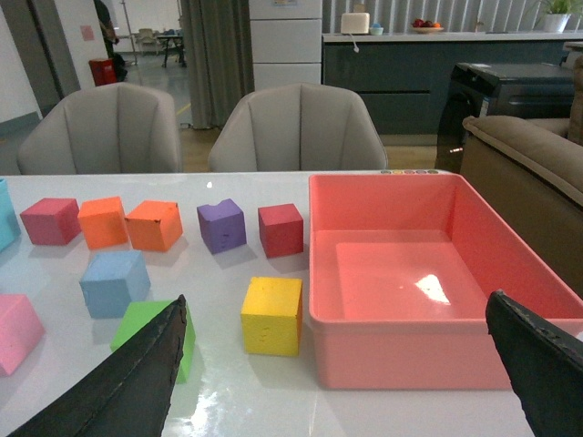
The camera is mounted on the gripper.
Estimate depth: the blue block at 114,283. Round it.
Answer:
around 43 cm
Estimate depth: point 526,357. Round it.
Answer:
around 8 cm
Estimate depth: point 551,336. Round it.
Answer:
around 8 cm
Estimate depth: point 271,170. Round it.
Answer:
around 106 cm
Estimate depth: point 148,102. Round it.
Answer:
around 100 cm
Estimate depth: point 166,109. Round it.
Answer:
around 100 cm
